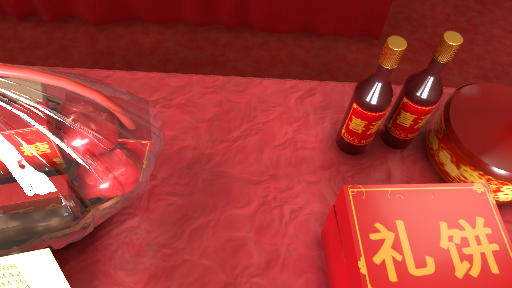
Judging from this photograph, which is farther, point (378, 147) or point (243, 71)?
point (243, 71)

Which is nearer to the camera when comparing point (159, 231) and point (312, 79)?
point (159, 231)

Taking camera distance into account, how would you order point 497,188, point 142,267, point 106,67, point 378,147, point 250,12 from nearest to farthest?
point 142,267 < point 497,188 < point 378,147 < point 106,67 < point 250,12

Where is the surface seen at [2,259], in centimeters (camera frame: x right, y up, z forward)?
(-31.6, -14.4, 56.4)

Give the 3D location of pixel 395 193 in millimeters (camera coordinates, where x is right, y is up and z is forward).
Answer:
(217, -77, 704)

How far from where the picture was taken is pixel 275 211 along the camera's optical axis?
868 mm

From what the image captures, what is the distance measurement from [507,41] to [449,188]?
5.722 feet

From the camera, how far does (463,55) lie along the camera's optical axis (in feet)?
6.705

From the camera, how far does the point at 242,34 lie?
2002 millimetres

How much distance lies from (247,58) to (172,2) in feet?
1.279

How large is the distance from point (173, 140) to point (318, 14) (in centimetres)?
120.8

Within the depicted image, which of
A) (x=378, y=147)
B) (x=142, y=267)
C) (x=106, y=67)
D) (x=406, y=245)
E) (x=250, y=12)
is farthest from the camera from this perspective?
(x=250, y=12)

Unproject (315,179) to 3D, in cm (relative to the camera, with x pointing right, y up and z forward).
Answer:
(12.0, -7.2, 91.6)

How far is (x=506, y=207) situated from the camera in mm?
916

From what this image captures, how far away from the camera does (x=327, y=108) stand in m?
1.023

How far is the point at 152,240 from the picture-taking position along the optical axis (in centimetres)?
81.5

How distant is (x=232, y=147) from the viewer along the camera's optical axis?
3.093 ft

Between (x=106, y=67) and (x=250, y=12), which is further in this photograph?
(x=250, y=12)

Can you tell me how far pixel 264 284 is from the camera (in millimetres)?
788

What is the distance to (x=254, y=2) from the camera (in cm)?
189.7

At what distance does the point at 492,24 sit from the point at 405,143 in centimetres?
159.2

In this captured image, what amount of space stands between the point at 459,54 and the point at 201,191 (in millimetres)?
1630

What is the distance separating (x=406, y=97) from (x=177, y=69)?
3.895ft
